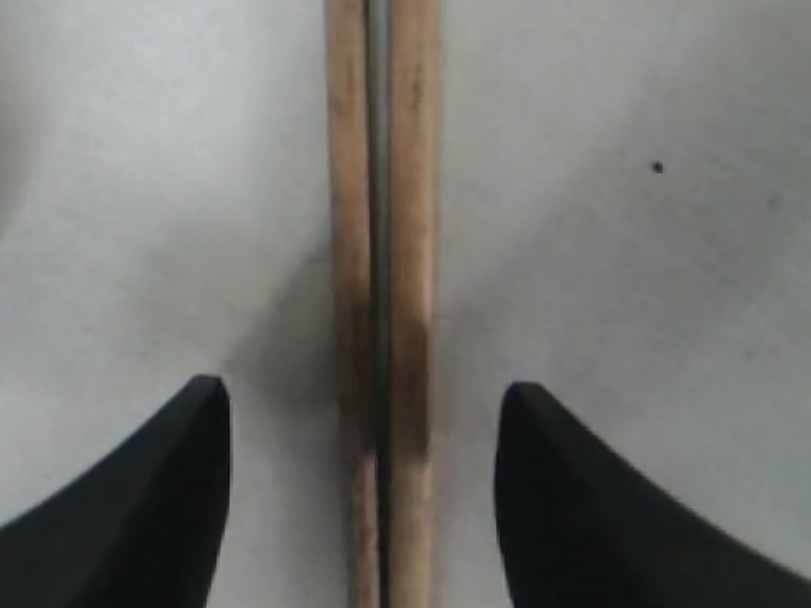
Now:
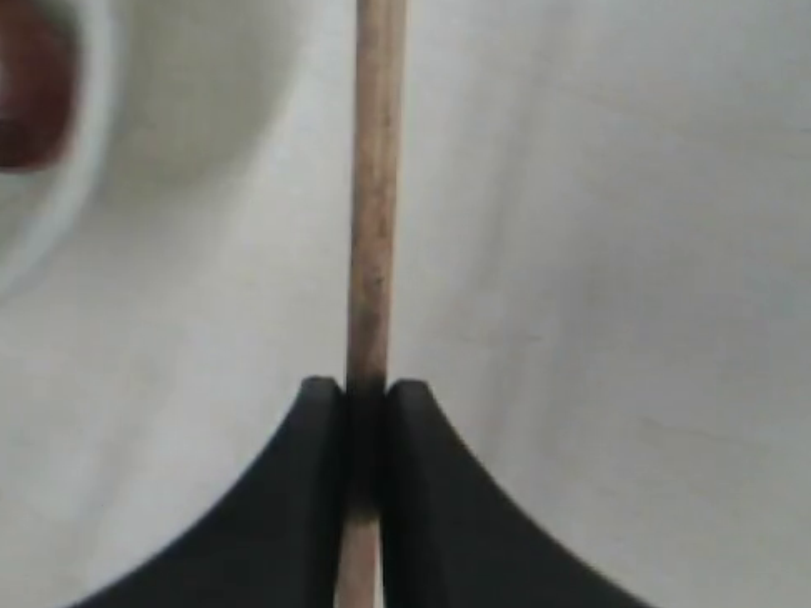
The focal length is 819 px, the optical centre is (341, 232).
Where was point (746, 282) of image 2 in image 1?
hidden
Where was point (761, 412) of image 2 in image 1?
out of view
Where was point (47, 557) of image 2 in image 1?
out of view
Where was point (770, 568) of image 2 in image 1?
out of view
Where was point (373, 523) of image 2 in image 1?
on the gripper
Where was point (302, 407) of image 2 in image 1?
on the gripper
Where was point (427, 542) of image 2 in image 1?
on the gripper
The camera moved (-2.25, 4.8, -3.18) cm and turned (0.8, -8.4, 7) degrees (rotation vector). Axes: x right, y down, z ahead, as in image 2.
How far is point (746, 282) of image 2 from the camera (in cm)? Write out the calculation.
Match in image 1: hidden, so can't triangulate
Estimated depth ≈ 16.4 cm
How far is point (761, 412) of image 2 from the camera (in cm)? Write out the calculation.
Match in image 1: out of view, so can't triangulate
Estimated depth ≈ 17.1 cm
